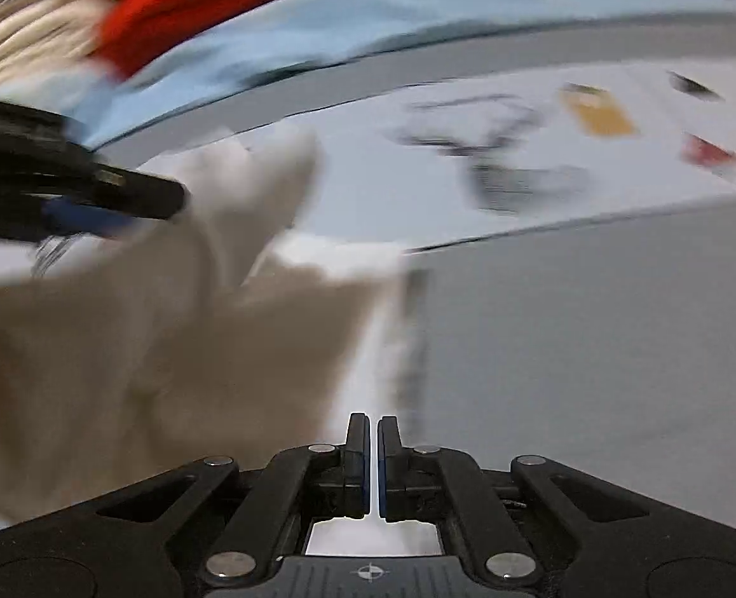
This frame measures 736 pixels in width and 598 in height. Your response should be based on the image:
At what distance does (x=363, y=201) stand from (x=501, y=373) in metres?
0.237

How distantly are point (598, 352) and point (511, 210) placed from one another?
160mm

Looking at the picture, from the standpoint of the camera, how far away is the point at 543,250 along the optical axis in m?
0.370

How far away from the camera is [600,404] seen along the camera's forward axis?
0.277 metres

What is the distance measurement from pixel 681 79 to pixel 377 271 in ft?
1.662

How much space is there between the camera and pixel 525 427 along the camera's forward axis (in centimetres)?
28.3

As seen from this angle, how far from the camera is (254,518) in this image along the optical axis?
0.068 meters

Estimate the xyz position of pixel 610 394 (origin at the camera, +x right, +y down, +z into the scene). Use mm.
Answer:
(158, 62, 279)

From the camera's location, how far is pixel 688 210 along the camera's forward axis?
35.6 centimetres

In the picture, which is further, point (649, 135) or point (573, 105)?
point (573, 105)

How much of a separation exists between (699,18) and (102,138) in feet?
3.878

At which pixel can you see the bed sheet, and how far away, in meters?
(598, 323), 0.315 meters

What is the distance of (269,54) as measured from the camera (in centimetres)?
73.4

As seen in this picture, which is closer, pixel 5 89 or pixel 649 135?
pixel 649 135

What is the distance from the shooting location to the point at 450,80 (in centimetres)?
59.7

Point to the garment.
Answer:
(78,348)

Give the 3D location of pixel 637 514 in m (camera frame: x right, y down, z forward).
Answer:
(0.046, 0.036, 0.066)

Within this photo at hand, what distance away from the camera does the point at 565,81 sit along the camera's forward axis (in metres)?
0.535

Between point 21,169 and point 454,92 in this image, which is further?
point 454,92
